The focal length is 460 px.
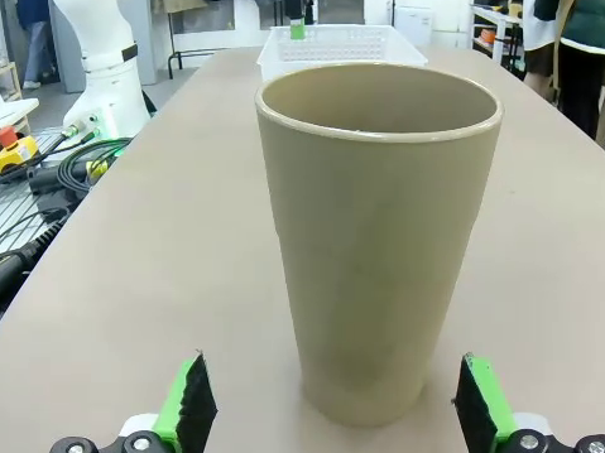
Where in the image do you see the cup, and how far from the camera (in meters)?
(378,232), 0.142 meters

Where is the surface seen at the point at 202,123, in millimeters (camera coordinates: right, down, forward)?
(-131, -135, 580)

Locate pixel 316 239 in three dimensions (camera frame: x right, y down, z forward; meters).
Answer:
(0.005, 0.004, 0.153)

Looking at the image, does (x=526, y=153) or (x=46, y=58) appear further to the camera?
(x=46, y=58)

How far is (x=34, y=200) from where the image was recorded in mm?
732

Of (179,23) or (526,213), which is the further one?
(179,23)

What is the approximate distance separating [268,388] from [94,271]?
6.99 inches

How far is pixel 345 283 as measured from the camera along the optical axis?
0.159m

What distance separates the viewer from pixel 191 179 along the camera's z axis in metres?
0.448

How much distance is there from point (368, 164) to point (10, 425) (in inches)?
9.84

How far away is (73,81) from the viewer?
4172 mm

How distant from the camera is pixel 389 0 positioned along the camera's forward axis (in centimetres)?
360.9

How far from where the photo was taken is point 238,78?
0.749m

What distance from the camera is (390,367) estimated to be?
187mm

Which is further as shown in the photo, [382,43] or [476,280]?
[382,43]

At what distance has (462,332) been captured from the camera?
0.268 m

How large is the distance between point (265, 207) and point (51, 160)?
0.599 m

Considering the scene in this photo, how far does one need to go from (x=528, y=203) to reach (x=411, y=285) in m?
0.290
